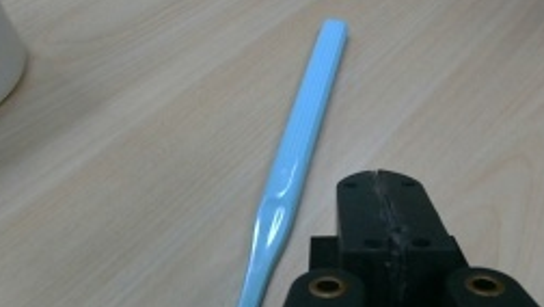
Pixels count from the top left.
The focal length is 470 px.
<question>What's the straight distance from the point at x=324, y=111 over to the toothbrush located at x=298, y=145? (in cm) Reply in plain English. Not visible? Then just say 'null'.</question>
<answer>The 3D distance between the point at x=324, y=111 and the toothbrush located at x=298, y=145 comes to 2.5 cm.</answer>
